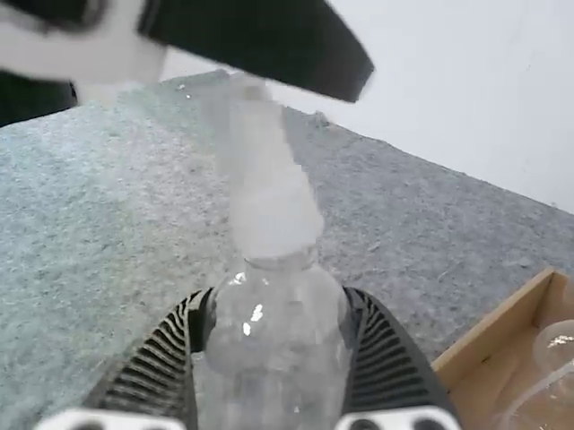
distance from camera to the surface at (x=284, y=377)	4 inches.
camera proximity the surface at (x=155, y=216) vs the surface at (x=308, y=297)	The surface at (x=308, y=297).
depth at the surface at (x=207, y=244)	14 inches.
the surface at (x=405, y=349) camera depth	4 inches.
